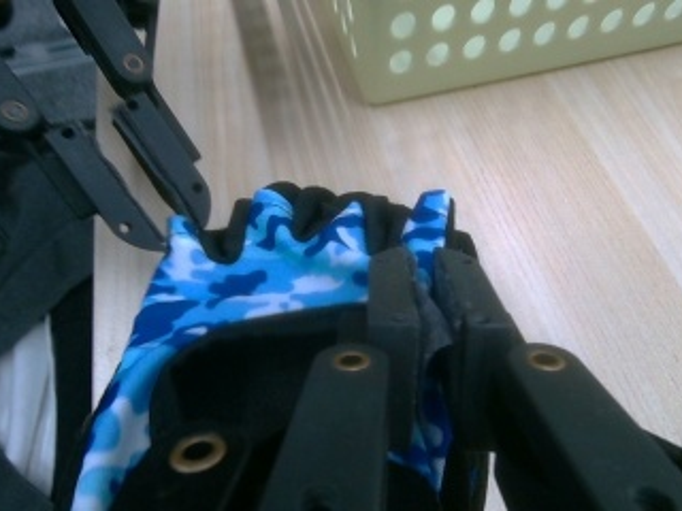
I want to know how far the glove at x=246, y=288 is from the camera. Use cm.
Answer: About 10.3 cm.
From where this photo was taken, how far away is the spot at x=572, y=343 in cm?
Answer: About 14.0 cm.
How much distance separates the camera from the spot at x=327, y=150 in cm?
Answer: About 18.5 cm.
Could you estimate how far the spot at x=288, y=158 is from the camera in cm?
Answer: About 18.4 cm.
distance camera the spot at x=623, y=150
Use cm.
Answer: About 17.4 cm.
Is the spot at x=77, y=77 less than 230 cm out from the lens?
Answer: Yes.
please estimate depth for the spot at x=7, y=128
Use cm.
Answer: About 12.1 cm.
